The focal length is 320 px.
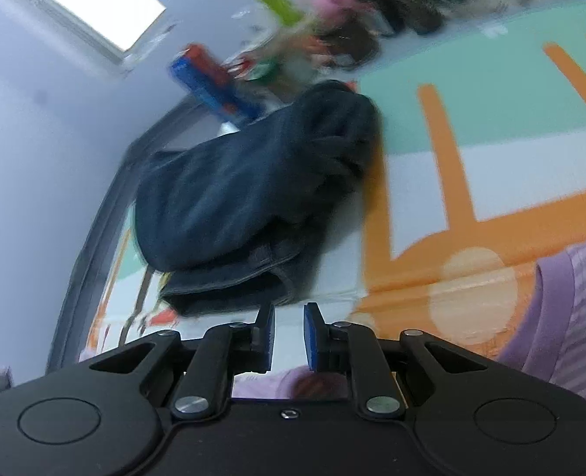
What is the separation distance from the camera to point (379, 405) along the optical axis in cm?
5.6

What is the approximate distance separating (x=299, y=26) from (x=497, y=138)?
356 millimetres

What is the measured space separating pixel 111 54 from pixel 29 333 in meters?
1.383

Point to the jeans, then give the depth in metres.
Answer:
[248, 192], 0.226 metres

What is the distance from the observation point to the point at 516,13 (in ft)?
0.781

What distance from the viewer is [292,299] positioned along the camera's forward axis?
0.845 ft

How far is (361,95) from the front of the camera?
0.271m

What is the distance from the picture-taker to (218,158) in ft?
1.098

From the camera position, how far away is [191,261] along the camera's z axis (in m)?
0.299

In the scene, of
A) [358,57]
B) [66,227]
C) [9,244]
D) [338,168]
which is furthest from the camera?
[66,227]

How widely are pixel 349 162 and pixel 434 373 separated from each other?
20.7 cm

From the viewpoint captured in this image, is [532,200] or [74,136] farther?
[74,136]

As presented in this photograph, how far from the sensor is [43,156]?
1229 mm

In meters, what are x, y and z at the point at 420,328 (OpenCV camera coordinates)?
(0.076, 0.054, 0.180)

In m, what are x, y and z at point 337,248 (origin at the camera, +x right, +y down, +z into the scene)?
(0.035, 0.008, 0.260)

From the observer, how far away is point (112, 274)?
58.9cm

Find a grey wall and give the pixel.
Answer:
[8,175]

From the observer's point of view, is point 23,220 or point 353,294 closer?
point 353,294

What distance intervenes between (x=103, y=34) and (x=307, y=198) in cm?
171.0
